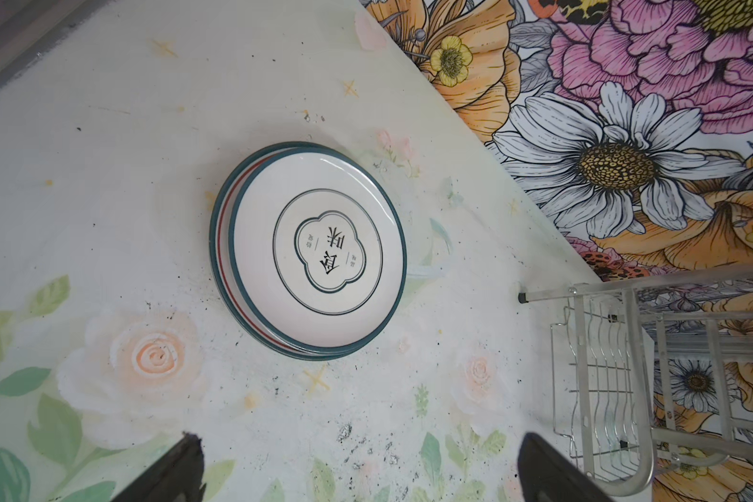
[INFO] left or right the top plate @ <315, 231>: left
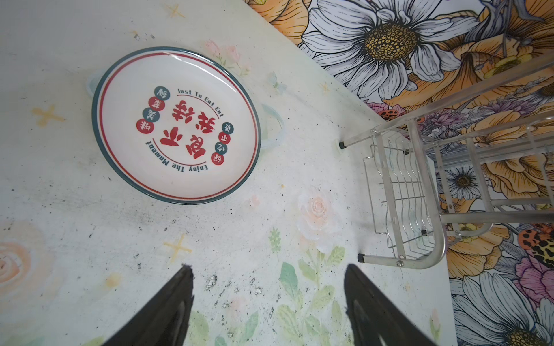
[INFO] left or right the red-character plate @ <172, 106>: left
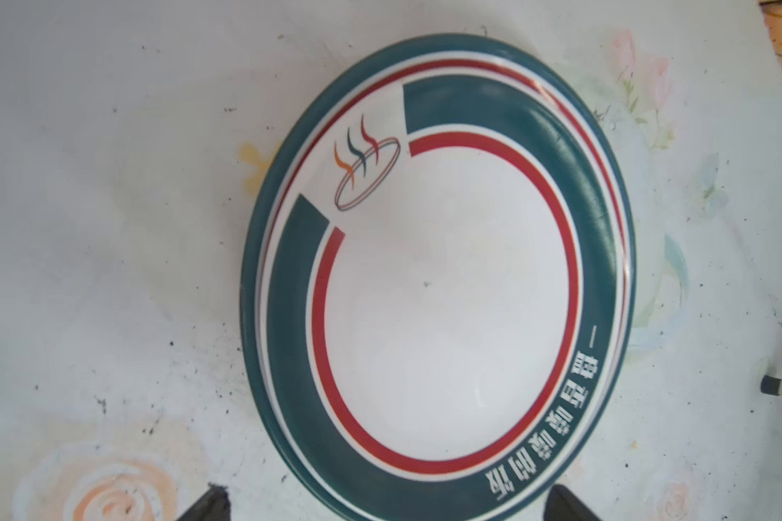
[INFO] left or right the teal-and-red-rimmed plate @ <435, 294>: right
